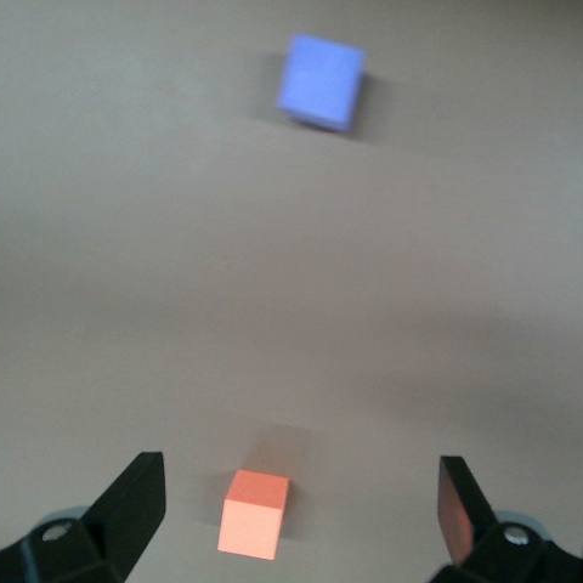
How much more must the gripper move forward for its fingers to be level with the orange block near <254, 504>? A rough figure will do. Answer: 0.31m
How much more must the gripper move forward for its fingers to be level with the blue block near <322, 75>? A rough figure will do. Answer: 0.26m
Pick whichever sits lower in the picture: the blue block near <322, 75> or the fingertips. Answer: the fingertips
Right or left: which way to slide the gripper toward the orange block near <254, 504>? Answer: left
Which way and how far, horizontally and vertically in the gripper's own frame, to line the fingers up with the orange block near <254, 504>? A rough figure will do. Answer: left: 0.07m; down: 0.20m
